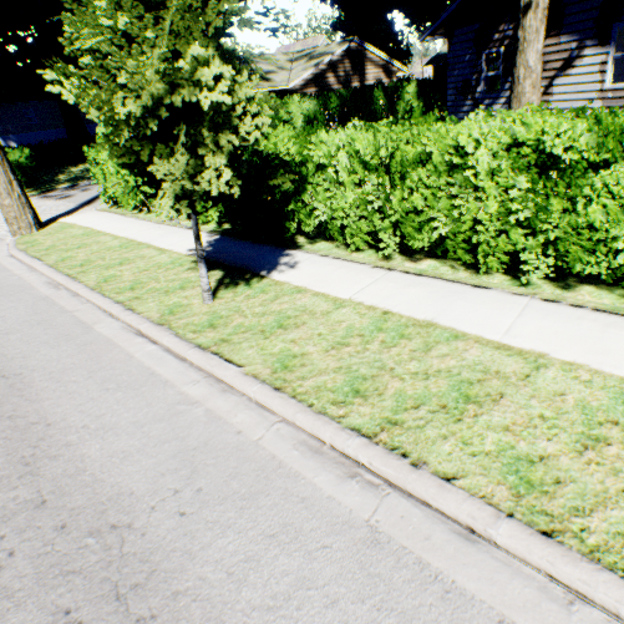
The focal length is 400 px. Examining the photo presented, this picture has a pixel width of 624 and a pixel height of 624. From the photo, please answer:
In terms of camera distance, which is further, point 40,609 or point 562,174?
point 562,174

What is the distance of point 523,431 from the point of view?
10.7 ft

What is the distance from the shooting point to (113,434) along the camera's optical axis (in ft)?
14.4

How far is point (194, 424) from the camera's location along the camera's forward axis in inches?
169

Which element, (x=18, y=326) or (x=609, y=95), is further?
(x=609, y=95)

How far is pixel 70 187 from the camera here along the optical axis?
78.5 ft

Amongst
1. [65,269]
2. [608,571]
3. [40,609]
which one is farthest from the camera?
[65,269]

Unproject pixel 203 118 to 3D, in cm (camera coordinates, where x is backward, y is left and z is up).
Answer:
(-417, 112, 204)

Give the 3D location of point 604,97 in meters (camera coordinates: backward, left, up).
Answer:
(-10.39, -8.42, 6.16)

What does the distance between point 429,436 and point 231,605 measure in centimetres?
185

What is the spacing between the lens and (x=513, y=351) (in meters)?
4.15

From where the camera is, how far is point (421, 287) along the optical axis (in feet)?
19.0

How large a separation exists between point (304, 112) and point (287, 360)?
16180mm

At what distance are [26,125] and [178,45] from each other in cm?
6121

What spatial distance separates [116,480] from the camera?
3.83 m

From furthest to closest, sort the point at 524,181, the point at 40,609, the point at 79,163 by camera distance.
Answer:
the point at 79,163, the point at 524,181, the point at 40,609

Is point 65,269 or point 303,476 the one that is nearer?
point 303,476

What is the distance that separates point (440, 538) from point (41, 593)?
2783mm

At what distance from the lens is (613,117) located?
424cm

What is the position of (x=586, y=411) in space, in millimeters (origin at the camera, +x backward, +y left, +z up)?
(-3305, -2369, -854)

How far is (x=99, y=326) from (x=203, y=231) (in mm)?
4485

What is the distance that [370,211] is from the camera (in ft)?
23.1

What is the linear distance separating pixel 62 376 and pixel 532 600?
561 centimetres
